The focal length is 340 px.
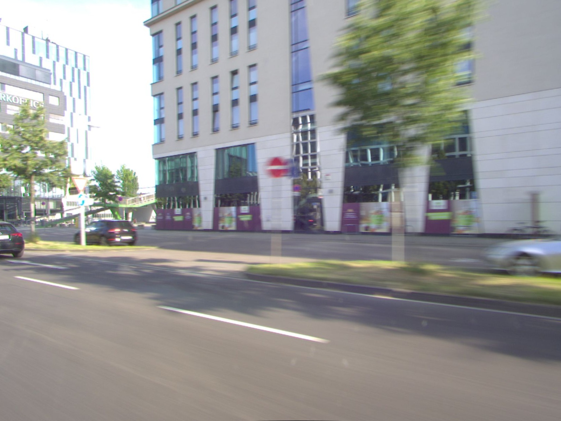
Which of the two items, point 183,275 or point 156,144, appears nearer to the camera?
point 183,275

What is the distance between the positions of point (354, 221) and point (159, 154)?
21.1 meters

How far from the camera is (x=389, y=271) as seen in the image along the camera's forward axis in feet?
27.1

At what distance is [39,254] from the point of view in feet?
50.7

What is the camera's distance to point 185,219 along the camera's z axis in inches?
1269

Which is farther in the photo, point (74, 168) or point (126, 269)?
point (74, 168)

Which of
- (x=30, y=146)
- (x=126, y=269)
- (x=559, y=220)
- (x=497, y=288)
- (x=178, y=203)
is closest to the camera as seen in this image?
(x=497, y=288)

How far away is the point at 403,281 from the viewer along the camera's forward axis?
7258mm

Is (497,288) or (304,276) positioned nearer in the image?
(497,288)

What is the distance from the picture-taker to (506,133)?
17680 millimetres

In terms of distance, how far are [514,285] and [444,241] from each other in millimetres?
11436

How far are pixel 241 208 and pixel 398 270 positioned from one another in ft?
68.9

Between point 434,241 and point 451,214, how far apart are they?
9.89 feet

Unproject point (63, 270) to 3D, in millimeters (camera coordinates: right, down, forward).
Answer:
(-6417, 1706, 10493)

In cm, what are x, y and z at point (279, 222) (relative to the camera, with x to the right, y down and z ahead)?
(-3, 87, 2591)

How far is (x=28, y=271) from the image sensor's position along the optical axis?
10.2 metres

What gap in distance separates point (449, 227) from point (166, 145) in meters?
25.9

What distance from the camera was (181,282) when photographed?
8382mm

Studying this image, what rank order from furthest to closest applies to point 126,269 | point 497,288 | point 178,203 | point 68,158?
point 178,203 > point 68,158 > point 126,269 > point 497,288

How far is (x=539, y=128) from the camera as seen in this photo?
55.3 ft

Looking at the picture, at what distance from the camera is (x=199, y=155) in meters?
30.9

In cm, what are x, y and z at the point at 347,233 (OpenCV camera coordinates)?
(454, 147, 2296)

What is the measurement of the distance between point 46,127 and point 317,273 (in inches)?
708
